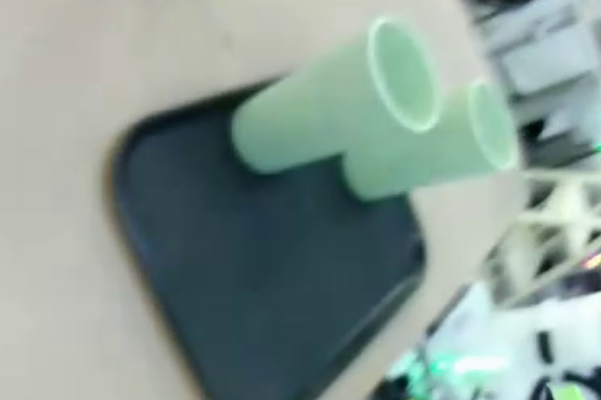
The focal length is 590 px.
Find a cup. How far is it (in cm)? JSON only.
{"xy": [370, 91], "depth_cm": 39.5}
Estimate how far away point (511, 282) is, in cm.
215.1
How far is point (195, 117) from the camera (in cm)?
46.0
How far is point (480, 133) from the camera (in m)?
0.500
